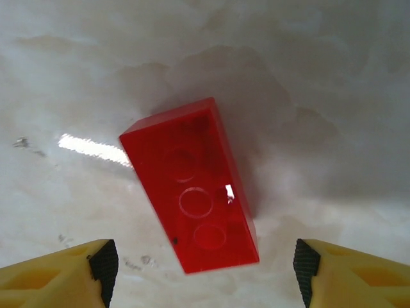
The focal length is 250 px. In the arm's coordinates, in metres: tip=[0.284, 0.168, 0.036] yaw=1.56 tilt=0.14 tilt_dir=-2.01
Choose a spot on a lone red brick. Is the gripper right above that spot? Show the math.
Lone red brick: at (192, 198)
Going straight down, the gripper lands at: (208, 244)
Error right in the picture ≈ -0.005 m
Error up in the picture ≈ 0.020 m
Picture right, in the arm's axes = (cos(yaw), sin(yaw)) = (cos(1.56), sin(1.56)) = (0.011, 1.000)
Picture up, in the arm's axes = (-sin(yaw), cos(yaw)) = (-1.000, 0.011)
Move = error right * picture right + error up * picture up = -0.005 * (0.011, 1.000) + 0.020 * (-1.000, 0.011) = (-0.020, -0.005) m
Target = tip + move = (0.284, 0.168) + (-0.020, -0.005) = (0.264, 0.163) m
Length of the move = sqrt((-0.020)^2 + (-0.005)^2) = 0.021 m
Lined up (within 0.02 m)? 0.021 >= 0.02, so no
